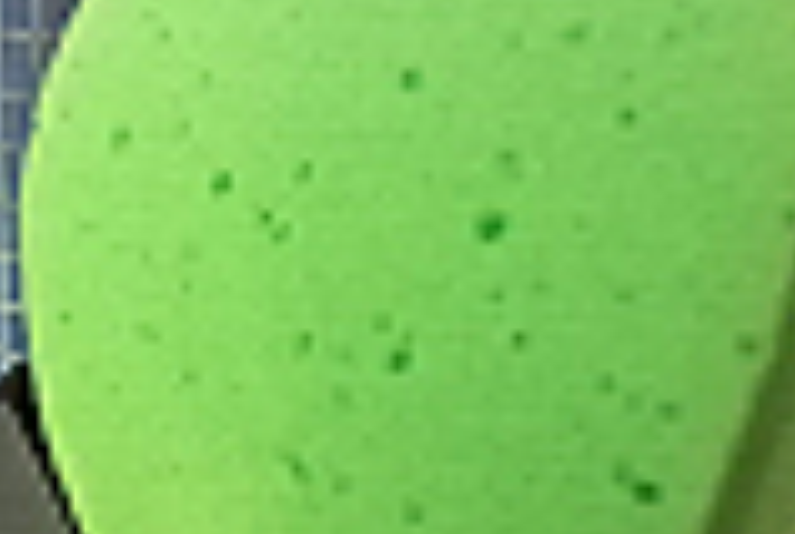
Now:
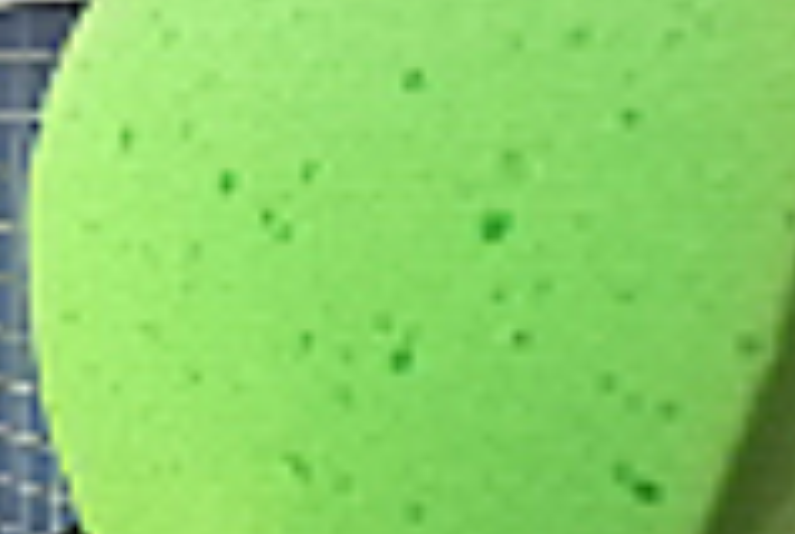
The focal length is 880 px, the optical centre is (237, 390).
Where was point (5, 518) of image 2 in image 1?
out of view
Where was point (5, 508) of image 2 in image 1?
out of view
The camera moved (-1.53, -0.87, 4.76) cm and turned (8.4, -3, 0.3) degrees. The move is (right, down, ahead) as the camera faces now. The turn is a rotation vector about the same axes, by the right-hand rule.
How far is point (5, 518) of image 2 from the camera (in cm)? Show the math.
Same point in image 1: out of view, so can't triangulate
Estimated depth ~ 96.1 cm
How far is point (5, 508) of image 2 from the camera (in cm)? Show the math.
Same point in image 1: out of view, so can't triangulate
Estimated depth ~ 95.7 cm
